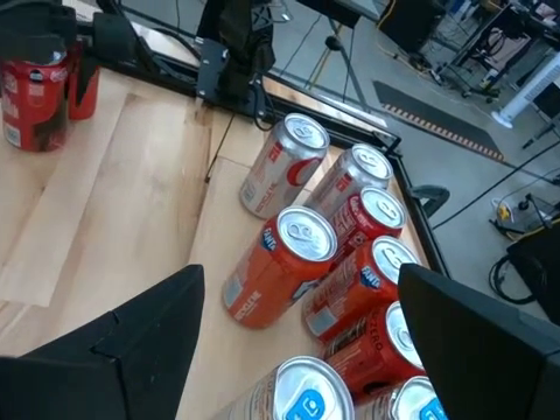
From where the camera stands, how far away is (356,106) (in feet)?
9.616

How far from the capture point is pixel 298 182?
42.2cm

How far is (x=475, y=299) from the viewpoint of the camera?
80 millimetres

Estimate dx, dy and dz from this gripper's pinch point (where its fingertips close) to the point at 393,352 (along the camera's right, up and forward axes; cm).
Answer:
(7.5, -8.4, 16.4)

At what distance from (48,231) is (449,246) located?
2216 millimetres

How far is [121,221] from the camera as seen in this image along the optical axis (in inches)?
16.89

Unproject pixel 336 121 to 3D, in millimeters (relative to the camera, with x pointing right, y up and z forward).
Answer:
(116, 181, 780)

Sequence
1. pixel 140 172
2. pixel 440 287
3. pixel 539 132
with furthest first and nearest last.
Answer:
pixel 539 132 → pixel 140 172 → pixel 440 287

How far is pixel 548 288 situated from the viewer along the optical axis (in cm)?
208.0

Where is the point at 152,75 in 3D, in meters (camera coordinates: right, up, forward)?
(-0.212, 0.223, 0.619)

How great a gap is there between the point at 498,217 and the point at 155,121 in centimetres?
275.8

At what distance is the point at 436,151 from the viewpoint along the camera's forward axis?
3023 millimetres

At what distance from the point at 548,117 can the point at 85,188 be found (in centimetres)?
493.9

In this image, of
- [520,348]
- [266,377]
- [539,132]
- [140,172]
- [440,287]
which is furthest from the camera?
[539,132]

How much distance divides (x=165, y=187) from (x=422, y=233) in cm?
44.5

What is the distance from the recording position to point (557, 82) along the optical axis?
3.975 metres

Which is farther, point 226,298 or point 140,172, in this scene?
point 140,172

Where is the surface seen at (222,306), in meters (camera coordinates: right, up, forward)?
(-0.057, -0.095, 0.368)

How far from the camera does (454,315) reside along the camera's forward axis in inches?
3.13

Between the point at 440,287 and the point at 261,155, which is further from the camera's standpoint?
the point at 261,155

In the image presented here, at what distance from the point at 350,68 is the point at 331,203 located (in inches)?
120.72

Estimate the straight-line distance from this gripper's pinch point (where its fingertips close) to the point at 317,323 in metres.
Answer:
0.285

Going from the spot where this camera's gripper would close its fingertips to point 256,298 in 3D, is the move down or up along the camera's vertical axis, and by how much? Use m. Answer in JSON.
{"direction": "down", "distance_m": 0.058}

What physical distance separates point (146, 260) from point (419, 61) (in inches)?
177.34

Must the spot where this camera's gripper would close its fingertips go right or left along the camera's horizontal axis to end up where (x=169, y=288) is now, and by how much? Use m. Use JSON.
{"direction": "left", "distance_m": 0.033}

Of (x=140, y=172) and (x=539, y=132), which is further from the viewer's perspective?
(x=539, y=132)

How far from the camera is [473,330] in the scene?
0.074 m
